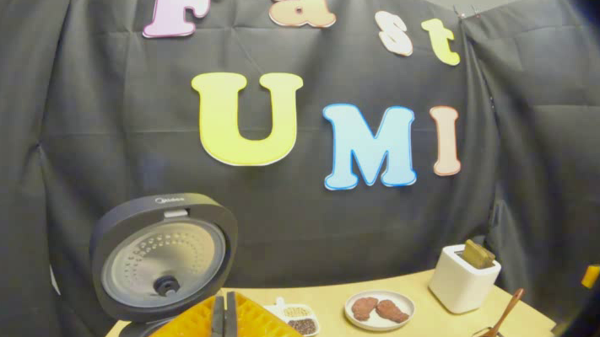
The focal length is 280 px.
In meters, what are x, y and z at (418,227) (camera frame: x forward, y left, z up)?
(1.002, -0.500, -0.261)

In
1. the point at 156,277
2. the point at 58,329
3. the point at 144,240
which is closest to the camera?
the point at 144,240

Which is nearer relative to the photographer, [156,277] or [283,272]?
[156,277]

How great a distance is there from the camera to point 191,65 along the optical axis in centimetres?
75.6

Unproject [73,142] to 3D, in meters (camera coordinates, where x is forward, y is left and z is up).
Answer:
(0.615, 0.694, 0.095)

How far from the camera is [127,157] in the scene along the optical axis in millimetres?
692

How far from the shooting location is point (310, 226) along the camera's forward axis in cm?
87.1

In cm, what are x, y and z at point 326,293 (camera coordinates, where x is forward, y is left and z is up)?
(78.9, -10.9, -45.4)

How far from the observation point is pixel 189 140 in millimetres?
754

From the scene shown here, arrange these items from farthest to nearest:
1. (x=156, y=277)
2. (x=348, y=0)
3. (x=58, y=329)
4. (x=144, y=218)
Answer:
(x=348, y=0) > (x=58, y=329) > (x=156, y=277) > (x=144, y=218)

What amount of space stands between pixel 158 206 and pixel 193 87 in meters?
0.590

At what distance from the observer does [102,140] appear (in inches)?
25.84

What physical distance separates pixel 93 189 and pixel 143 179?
177 millimetres

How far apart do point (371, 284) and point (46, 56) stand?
1464 mm

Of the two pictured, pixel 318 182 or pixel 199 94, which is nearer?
pixel 199 94

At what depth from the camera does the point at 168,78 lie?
73.4 centimetres

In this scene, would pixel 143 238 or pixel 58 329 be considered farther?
pixel 58 329

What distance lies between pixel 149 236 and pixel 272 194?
519 millimetres

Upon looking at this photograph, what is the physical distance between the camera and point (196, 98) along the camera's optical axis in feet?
2.498

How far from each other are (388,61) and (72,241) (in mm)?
1376

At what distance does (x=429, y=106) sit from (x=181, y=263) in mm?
1072

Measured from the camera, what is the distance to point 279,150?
2.748 feet

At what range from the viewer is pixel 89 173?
0.641 meters
